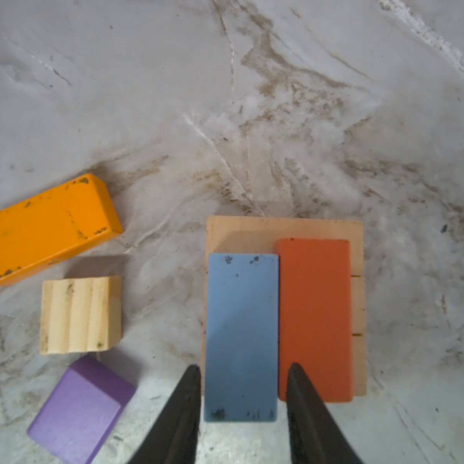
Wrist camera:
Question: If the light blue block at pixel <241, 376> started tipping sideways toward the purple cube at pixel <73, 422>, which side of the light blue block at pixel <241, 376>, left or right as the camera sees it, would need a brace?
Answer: left

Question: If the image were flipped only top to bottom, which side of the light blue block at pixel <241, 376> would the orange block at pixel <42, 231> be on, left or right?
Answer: left

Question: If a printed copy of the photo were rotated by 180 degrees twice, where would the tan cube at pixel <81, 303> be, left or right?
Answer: left

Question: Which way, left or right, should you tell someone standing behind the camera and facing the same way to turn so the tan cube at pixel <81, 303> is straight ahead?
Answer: left

